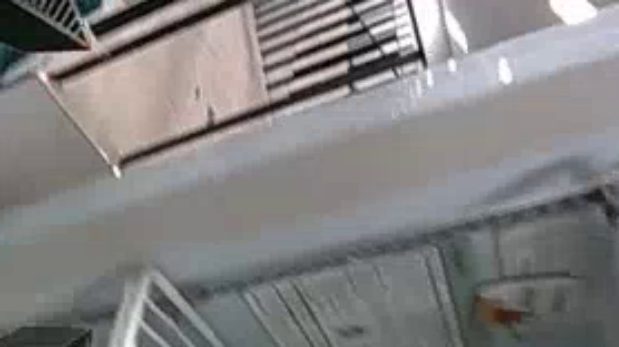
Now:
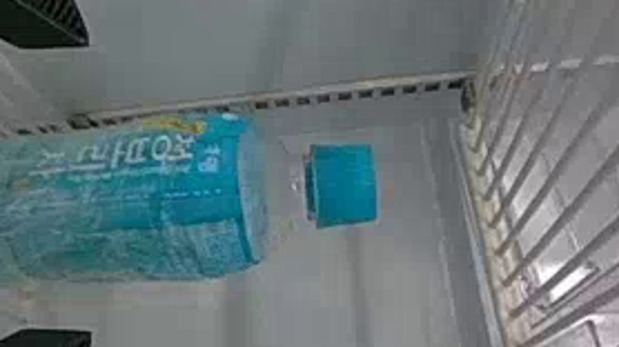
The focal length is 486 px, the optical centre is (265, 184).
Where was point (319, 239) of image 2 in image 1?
out of view
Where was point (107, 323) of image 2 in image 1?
out of view
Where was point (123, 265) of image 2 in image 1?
out of view
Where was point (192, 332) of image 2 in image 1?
out of view
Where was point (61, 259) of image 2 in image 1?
out of view
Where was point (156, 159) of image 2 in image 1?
out of view
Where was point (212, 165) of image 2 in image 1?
out of view
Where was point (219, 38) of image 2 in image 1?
out of view
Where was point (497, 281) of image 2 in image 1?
out of view
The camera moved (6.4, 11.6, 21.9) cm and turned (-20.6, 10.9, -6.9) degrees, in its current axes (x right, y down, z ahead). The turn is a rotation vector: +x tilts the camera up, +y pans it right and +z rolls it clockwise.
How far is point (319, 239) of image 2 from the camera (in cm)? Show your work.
In image 1: out of view, so can't triangulate
Estimated depth ≈ 31.8 cm
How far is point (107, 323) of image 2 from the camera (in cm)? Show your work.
In image 1: out of view, so can't triangulate
Estimated depth ≈ 32.0 cm
